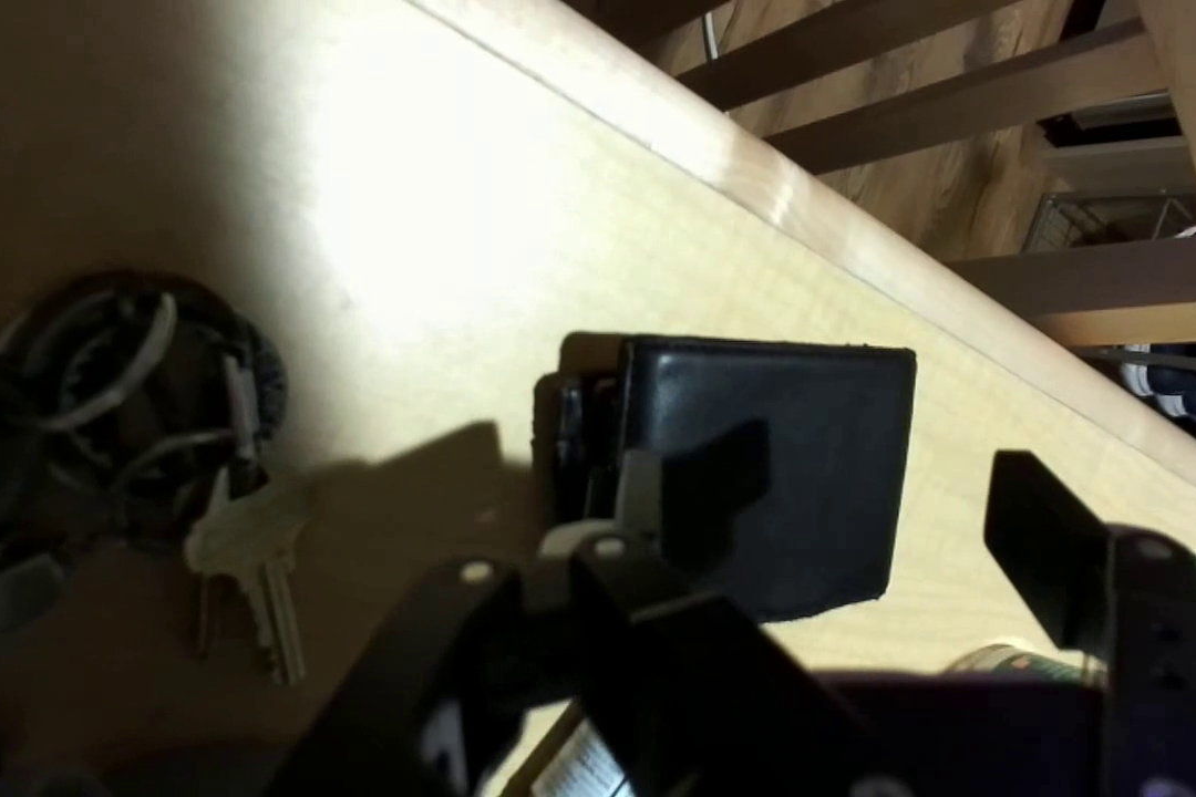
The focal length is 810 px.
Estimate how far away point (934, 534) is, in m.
0.30
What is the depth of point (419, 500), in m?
0.20
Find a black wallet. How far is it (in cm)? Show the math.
Pixel: (770, 422)
Opposite edges: (555, 464), (900, 490)
Span in the image = √((900 − 555)² + (490 − 464)²) = 346 px
Real span ≈ 9.8 cm
Distance = focal length × real span ÷ span in the image = 810 × 9.8 ÷ 346 = 22.9 cm
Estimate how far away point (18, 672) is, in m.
0.16
